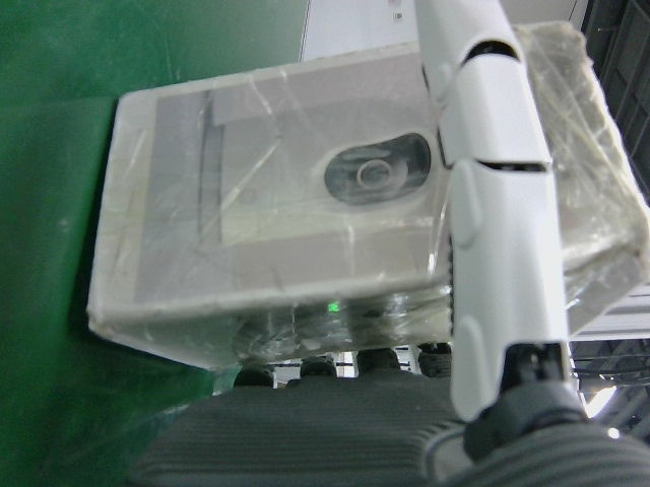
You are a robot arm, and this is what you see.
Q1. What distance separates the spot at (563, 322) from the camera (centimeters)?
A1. 7.4 cm.

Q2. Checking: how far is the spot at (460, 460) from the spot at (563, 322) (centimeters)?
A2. About 2.8 cm, straight-line.

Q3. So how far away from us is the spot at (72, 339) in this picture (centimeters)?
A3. Its depth is about 12.8 cm.

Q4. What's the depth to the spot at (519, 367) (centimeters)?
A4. 7.1 cm.

